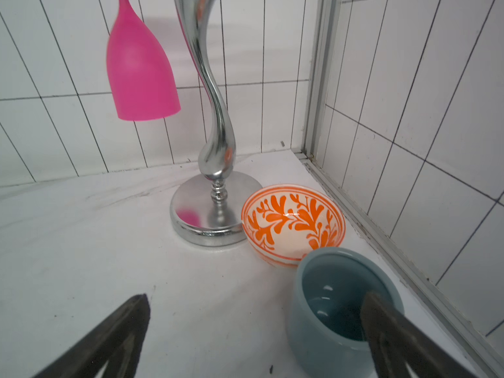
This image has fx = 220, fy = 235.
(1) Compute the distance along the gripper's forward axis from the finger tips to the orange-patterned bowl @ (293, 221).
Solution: 17.2 centimetres in the pointing direction.
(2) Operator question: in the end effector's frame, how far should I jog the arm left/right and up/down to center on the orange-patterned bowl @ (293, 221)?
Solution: It's 5.1 centimetres right and 8.2 centimetres down.
